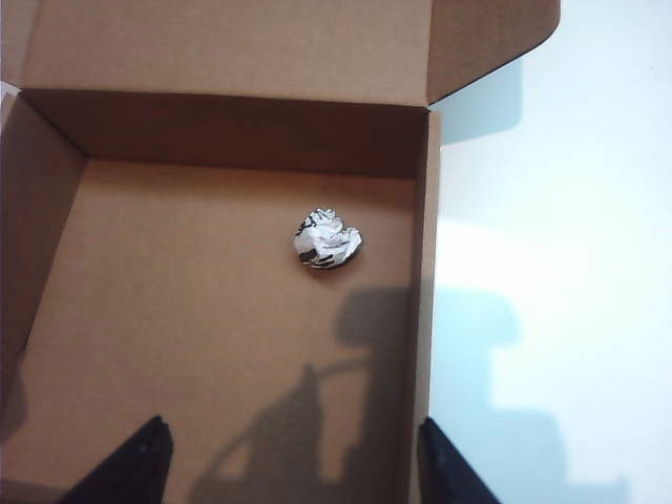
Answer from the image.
how far away is point (x=306, y=344) from the camera in this shot
1: 49.7 centimeters 2: 104.3 centimeters 3: 218.7 centimeters 4: 23.7 centimeters
4
Give the depth of point (x=453, y=192) relative to the camera.
1: 25.9 centimeters 2: 15.8 centimeters 3: 9.7 centimeters
1
Next: point (x=101, y=259) or point (x=253, y=471), which is closer to the camera?
1: point (x=253, y=471) 2: point (x=101, y=259)
1
what is distance between point (x=306, y=344) and point (x=618, y=43)
1: 11.1 centimeters 2: 25.1 centimeters 3: 16.7 centimeters
2
point (x=618, y=43) further from lens than point (x=437, y=379)
1: No 2: Yes
2
Estimate how far from the lens point (x=69, y=478) is.
1: 13.9 centimeters 2: 22.5 centimeters
2
Give the 3D distance separating point (x=101, y=259) and point (x=69, y=478).
1: 5.7 centimeters 2: 1.5 centimeters 3: 10.8 centimeters 4: 3.0 centimeters
3
Using depth, how far is point (x=253, y=471) from point (x=453, y=192)?
1: 17.1 centimeters 2: 5.4 centimeters 3: 9.7 centimeters
1
